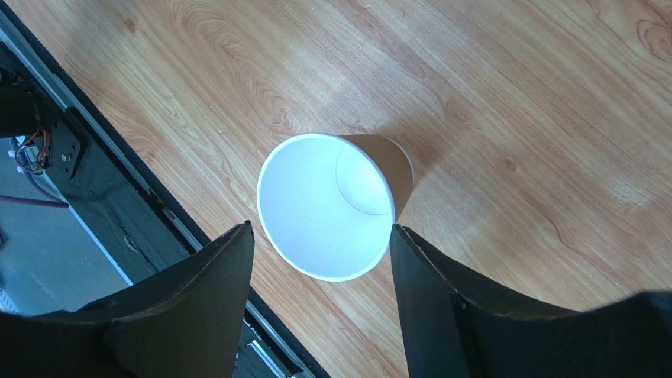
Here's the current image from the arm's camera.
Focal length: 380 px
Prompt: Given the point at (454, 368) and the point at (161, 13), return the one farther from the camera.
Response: The point at (161, 13) is farther.

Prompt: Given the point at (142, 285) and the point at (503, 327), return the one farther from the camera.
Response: The point at (142, 285) is farther.

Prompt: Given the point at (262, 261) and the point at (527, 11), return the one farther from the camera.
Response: The point at (262, 261) is farther.

